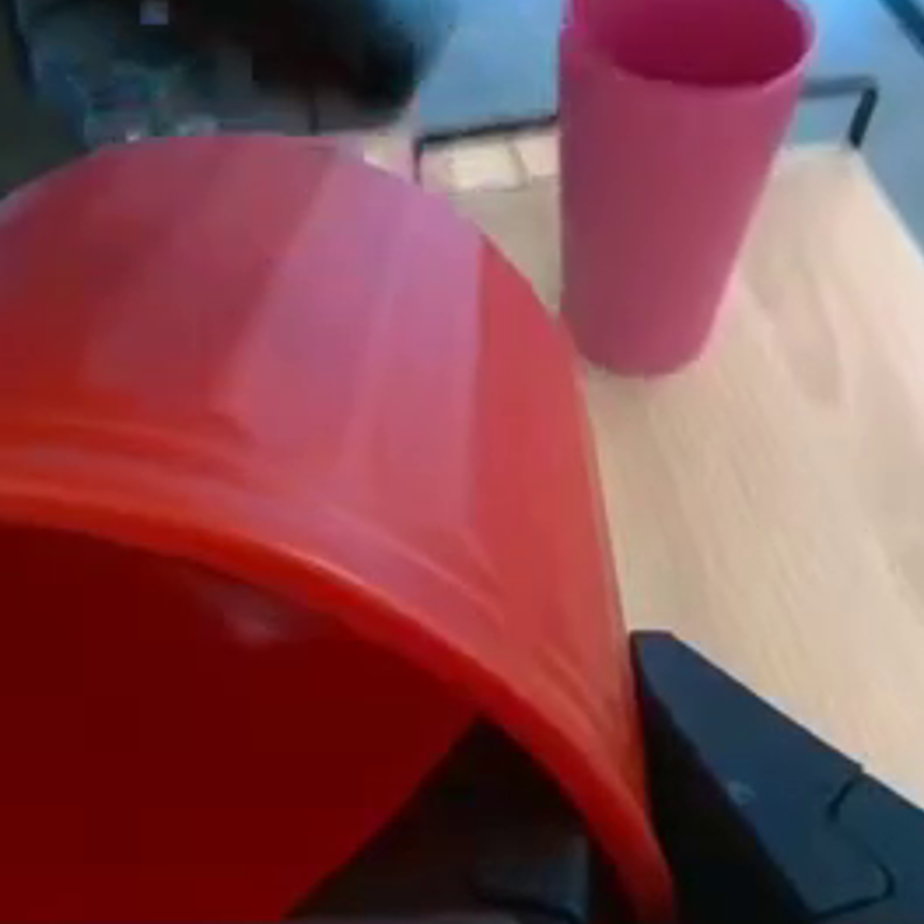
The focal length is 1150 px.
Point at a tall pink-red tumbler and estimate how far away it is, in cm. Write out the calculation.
Location: (684, 26)
Opposite edges: (562, 147), (765, 181)
Span in the image = √((765 - 562)² + (181 - 147)²) = 206 px
True span ≈ 6.5 cm
Distance from the camera = focal length · true span / span in the image = 1150 · 6.5 / 206 = 36.3 cm
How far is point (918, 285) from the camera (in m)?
0.466
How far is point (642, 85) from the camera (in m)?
0.326
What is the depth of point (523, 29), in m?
2.217
